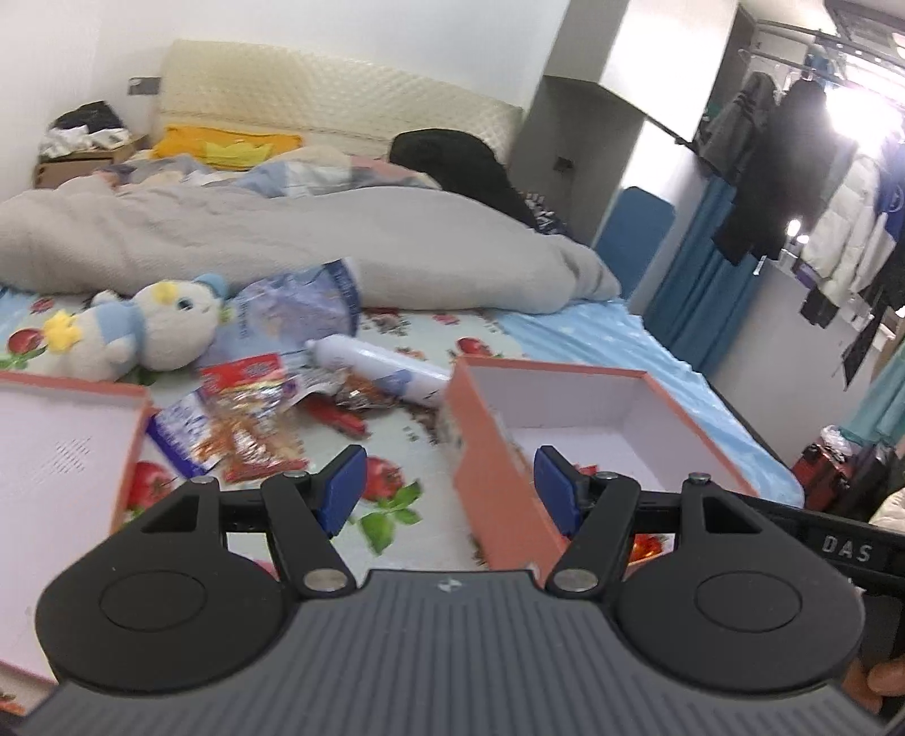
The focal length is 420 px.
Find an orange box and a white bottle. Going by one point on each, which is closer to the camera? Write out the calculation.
Orange box: pixel (617, 420), depth ≈ 67.1 cm
White bottle: pixel (410, 379), depth ≈ 56.0 cm
Comparison: 56.0 < 67.1
Closer: white bottle
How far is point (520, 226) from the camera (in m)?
1.165
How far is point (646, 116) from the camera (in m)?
1.713
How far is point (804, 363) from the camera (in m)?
1.721
